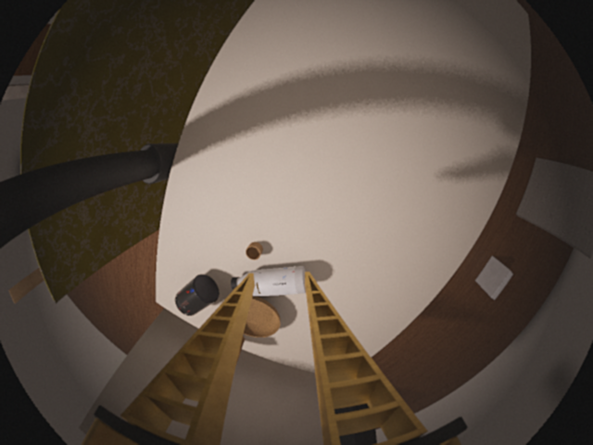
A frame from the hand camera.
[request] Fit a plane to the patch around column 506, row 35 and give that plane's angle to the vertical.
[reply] 90°
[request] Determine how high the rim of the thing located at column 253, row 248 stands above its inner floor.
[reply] 0.7 in
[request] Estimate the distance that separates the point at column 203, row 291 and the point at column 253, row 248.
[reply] 6.0 in
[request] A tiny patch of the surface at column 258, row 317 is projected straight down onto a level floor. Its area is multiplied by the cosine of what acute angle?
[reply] 0°
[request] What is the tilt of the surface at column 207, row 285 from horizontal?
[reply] 90°
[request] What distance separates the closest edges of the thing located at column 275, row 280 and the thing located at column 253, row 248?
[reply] 0.9 in
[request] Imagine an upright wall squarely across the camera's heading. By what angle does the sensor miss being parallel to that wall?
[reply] 70°
